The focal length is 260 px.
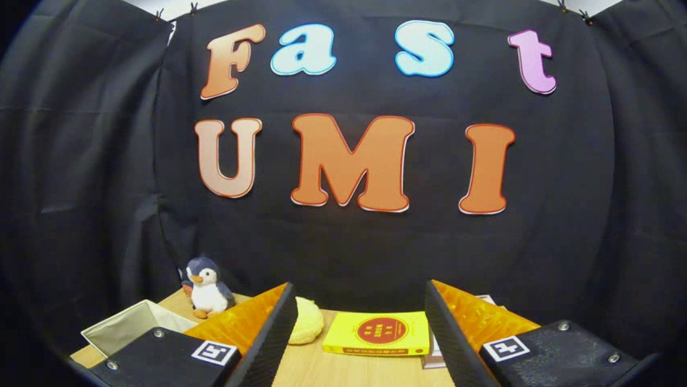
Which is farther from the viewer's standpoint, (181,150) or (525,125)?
(181,150)

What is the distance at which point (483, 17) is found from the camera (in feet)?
1.919

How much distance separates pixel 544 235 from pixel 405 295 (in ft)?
1.659

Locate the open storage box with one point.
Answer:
(132,326)

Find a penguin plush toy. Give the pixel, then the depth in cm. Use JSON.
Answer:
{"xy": [207, 287], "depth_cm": 65.0}

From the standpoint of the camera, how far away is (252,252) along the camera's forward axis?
0.910 metres

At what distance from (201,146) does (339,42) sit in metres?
0.656

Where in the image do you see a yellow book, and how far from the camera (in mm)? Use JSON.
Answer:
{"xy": [377, 335], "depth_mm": 562}

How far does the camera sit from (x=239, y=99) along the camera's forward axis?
0.829 metres

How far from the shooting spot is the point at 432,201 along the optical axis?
0.726m

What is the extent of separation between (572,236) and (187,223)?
58.39 inches

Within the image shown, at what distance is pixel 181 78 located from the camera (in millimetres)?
893

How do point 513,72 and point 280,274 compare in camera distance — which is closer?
point 513,72

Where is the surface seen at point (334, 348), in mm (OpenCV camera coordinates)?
(-30, 431, 541)

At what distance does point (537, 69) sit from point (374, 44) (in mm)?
537

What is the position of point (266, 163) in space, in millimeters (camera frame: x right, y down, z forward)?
(-252, -107, 835)

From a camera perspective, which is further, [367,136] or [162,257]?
[162,257]

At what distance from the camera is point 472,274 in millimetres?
727

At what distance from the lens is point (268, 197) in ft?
2.798

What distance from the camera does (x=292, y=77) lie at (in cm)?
76.6
